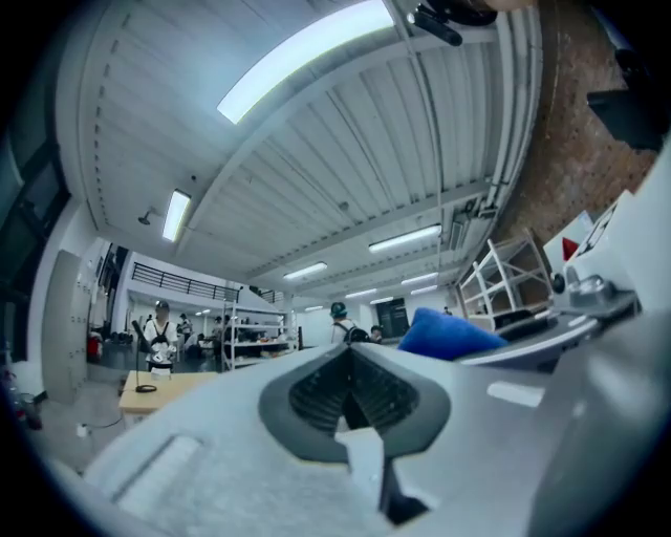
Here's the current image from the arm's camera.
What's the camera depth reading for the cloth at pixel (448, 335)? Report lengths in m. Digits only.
0.11
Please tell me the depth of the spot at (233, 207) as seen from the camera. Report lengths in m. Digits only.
1.79
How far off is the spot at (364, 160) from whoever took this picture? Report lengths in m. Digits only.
1.47
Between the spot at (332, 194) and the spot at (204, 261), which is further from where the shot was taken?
spot at (204, 261)
